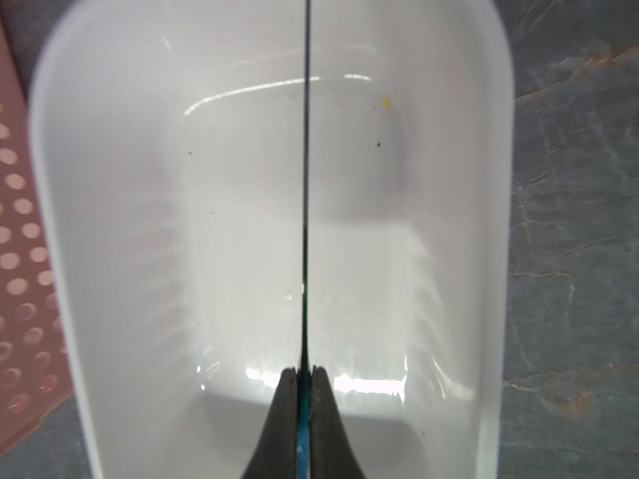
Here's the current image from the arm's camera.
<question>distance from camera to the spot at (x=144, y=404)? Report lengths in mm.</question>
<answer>140</answer>
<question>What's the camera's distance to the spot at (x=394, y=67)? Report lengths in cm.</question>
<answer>12.5</answer>
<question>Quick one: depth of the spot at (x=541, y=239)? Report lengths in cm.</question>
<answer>13.3</answer>
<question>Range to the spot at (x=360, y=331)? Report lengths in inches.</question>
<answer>6.1</answer>
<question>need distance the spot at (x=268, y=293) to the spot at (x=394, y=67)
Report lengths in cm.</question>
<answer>12.9</answer>
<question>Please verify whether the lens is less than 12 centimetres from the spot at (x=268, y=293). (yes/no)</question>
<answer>No.</answer>
